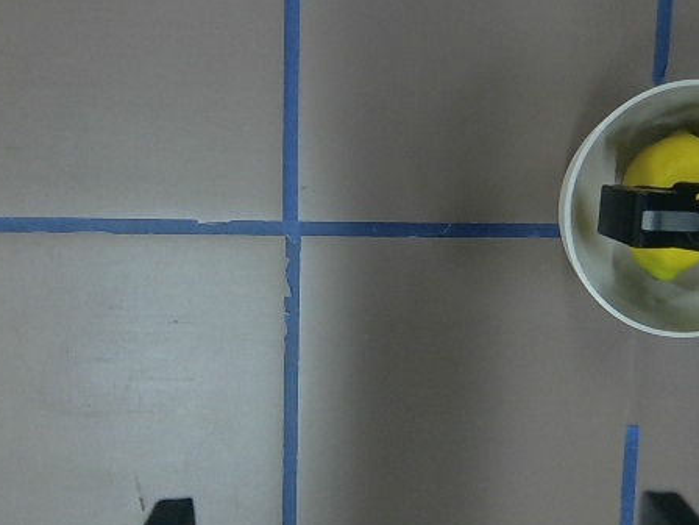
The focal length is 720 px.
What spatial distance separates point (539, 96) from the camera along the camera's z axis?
47.1 cm

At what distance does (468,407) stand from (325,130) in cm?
21.1

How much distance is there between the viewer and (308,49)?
18.25 inches

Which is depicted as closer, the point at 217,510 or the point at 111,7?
the point at 111,7

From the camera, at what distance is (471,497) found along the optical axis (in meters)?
0.506

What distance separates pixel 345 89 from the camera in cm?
46.7

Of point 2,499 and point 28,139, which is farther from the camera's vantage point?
point 2,499

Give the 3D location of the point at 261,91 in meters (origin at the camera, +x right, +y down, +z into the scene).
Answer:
(-0.057, -0.111, 0.467)

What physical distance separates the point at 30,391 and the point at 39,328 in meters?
0.044

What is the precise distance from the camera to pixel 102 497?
502mm

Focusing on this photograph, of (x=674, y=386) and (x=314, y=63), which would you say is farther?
(x=674, y=386)

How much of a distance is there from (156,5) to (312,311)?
0.725ft

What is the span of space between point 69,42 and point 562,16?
0.317 meters

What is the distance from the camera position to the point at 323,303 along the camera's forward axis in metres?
0.486

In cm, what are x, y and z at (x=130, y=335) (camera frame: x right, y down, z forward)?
(-14.7, 4.9, 48.7)

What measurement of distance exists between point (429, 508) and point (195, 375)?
18.6 cm

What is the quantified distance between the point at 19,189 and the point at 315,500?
288mm

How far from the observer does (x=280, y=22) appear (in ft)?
1.512

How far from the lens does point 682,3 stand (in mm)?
465

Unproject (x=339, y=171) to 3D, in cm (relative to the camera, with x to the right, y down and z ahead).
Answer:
(-0.7, -6.0, 47.4)

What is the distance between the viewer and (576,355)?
1.622ft
